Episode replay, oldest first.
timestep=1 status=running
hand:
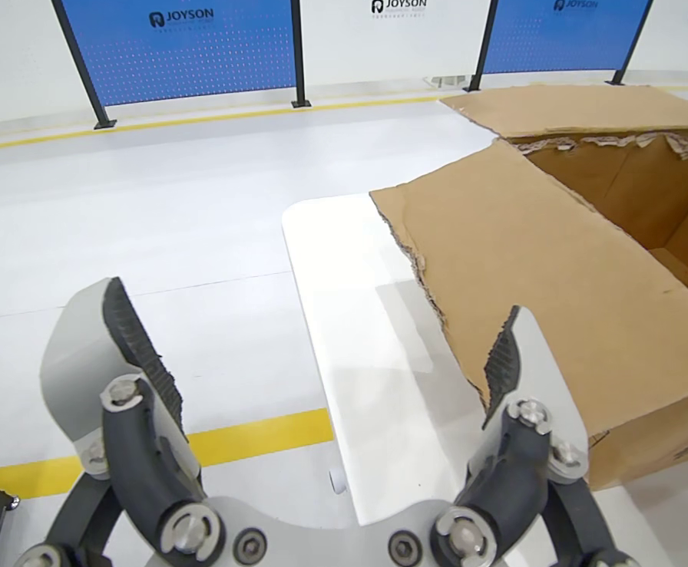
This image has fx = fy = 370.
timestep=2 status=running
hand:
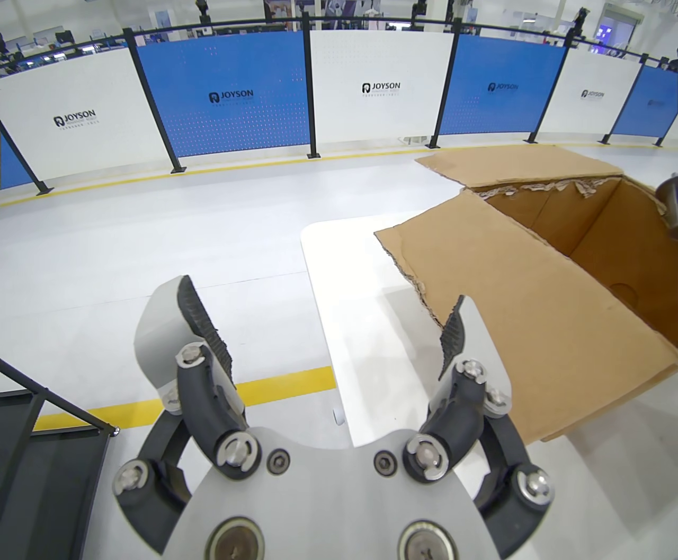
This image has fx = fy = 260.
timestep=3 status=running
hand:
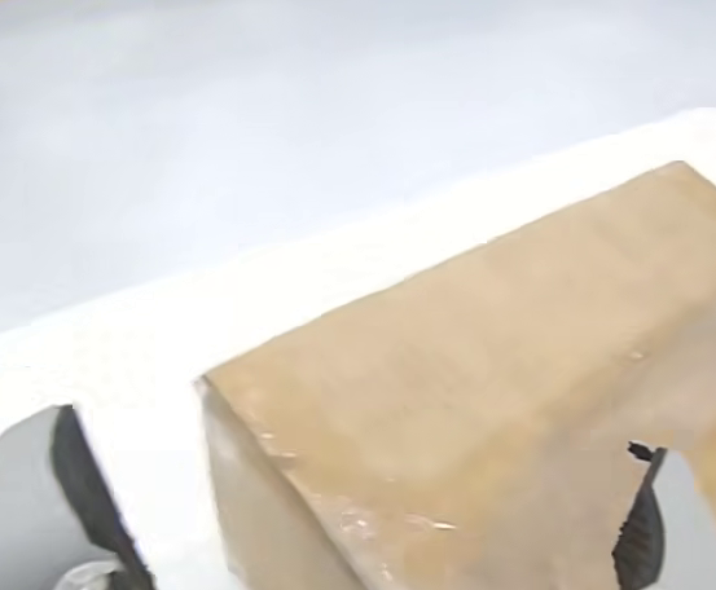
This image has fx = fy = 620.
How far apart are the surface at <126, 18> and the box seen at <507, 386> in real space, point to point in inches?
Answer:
Approx. 99.5 inches.
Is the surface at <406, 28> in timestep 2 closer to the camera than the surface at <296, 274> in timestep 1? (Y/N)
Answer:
N.
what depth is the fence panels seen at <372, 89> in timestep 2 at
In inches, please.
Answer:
Approx. 96.0 inches.
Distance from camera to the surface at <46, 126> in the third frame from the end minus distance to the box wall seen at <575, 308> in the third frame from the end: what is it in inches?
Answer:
Approx. 87.8 inches.
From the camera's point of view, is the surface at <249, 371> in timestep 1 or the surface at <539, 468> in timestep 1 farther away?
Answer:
The surface at <249, 371> in timestep 1.
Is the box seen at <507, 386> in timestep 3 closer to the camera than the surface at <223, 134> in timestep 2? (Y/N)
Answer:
Y.
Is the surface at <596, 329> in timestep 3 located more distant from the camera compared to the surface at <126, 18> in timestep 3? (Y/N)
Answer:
N.
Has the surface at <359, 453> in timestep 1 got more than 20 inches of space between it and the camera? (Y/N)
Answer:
N.
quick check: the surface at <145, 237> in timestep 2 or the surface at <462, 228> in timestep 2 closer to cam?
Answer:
The surface at <462, 228> in timestep 2.
